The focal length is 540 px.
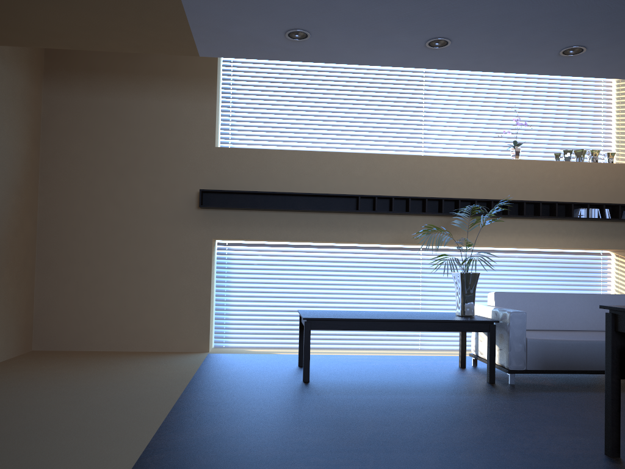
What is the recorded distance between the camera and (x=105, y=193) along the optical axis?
659 cm

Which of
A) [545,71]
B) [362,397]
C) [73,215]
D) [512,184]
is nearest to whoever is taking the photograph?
[362,397]

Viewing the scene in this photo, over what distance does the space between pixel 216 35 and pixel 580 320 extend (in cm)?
480

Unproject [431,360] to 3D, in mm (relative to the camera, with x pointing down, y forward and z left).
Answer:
(1325, 6416, -1415)

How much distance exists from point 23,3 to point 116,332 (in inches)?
149

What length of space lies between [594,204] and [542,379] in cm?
269

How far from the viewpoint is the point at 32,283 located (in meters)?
6.42

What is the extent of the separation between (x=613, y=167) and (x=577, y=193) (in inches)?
24.7

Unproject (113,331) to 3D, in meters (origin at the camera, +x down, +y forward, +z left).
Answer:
(1.01, 6.55, 2.41)

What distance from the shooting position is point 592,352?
523cm

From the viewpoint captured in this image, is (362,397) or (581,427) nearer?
(581,427)

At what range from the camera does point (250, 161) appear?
6752mm

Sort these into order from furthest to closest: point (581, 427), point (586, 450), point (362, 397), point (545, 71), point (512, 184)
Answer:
1. point (512, 184)
2. point (545, 71)
3. point (362, 397)
4. point (581, 427)
5. point (586, 450)

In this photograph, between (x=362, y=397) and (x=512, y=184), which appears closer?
(x=362, y=397)

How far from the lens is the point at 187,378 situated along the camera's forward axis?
16.7ft

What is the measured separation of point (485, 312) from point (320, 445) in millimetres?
3079

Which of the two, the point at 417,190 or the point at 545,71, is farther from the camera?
the point at 417,190

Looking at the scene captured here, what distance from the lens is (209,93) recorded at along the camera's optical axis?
22.1ft

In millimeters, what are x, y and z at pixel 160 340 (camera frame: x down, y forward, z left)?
(1117, 6596, 1849)

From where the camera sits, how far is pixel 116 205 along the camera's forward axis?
6.60m

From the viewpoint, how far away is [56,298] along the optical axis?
6.51 m

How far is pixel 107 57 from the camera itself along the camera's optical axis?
6.64 metres

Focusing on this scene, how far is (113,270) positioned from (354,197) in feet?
10.1
